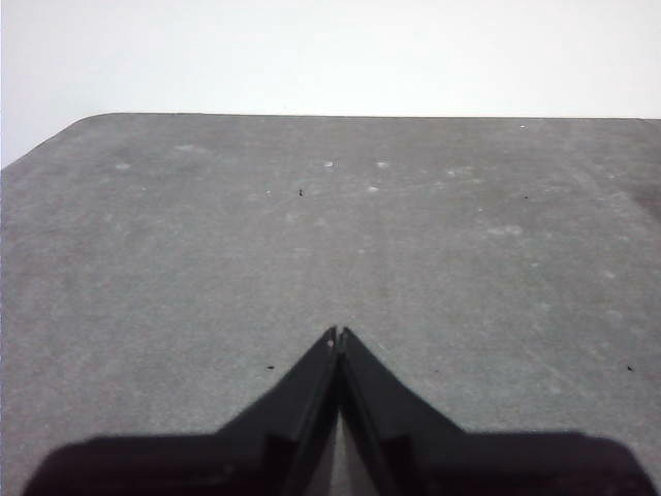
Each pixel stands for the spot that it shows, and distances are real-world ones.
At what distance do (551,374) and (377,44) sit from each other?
0.548 m

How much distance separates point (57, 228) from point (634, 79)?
789 mm

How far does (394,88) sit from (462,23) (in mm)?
126

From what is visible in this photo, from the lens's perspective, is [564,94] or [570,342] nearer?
[570,342]

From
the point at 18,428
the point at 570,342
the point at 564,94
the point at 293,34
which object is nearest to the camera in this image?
the point at 18,428

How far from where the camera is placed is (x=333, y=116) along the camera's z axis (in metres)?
0.728

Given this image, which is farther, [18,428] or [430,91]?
[430,91]

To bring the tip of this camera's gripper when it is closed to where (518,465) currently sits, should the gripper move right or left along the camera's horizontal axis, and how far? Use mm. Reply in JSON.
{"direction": "right", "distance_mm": 20}

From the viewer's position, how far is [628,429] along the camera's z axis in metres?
0.247

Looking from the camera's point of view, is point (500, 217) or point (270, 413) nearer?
point (270, 413)

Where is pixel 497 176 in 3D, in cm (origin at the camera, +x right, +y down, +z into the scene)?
(18.1, -8.3, 53.6)

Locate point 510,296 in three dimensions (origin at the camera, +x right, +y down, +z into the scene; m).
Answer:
(0.126, 0.035, 0.344)

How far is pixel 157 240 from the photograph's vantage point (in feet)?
1.323

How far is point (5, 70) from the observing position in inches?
27.07

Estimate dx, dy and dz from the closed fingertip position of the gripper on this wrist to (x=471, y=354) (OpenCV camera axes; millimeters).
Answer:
(83, 39, 160)

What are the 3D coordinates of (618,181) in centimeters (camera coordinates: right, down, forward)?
(31.2, -7.5, 52.6)

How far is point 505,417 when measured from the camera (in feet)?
0.828

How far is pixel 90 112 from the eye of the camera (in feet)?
2.368

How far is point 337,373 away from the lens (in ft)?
0.359

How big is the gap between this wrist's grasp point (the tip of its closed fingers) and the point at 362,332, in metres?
0.179

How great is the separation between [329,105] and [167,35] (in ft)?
0.818

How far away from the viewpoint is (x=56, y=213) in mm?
443

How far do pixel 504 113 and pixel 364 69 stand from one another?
229 mm

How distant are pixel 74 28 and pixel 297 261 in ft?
1.797

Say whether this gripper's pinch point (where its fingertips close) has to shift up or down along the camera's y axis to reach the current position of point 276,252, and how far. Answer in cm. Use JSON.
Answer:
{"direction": "up", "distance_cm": 2.4}

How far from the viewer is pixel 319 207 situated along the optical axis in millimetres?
463

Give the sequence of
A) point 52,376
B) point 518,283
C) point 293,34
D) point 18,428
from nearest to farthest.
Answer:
point 18,428, point 52,376, point 518,283, point 293,34
